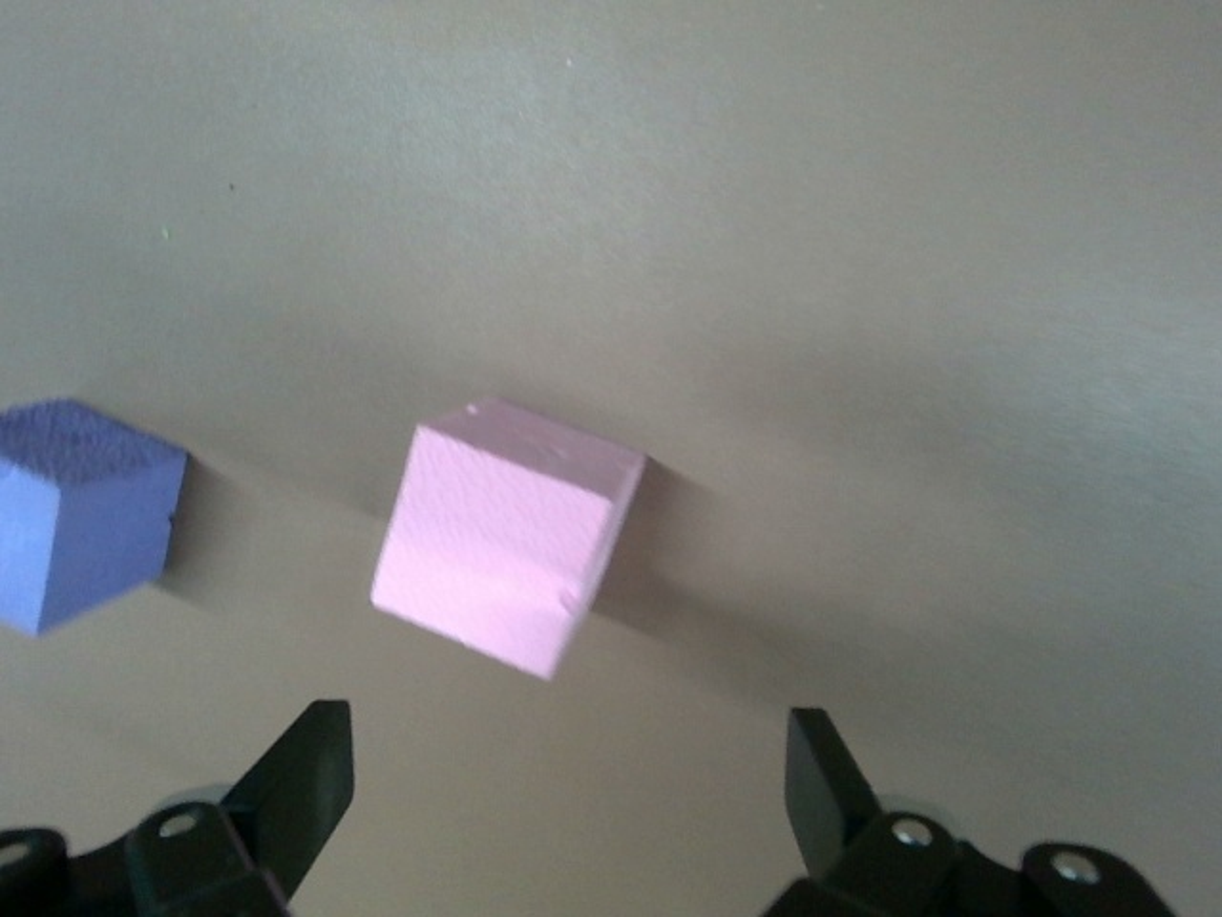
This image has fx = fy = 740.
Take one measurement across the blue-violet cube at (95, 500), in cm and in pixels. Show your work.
True span ≈ 7.8 cm
Edges: (95, 409), (95, 606)
Apparent span = 606 − 409 = 197 px
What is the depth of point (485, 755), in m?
0.306
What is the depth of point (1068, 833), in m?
0.268
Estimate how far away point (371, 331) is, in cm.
26.9
